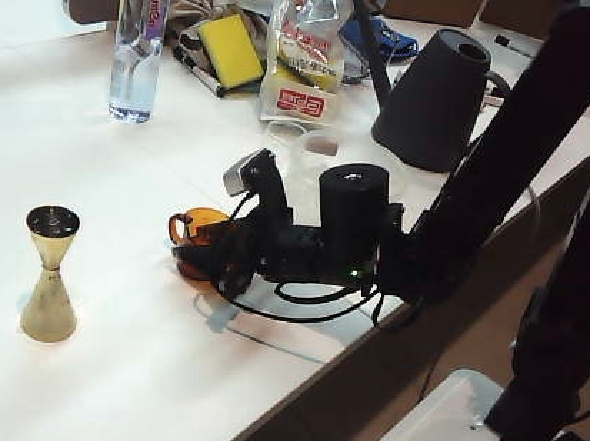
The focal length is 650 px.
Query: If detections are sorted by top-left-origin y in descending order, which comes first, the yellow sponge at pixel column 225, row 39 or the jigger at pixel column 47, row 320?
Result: The jigger
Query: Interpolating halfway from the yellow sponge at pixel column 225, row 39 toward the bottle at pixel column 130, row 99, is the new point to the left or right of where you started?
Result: Left
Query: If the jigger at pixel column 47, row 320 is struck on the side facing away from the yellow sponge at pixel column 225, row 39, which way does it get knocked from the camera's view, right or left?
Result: Right
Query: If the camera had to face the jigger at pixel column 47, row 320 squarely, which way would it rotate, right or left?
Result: Left
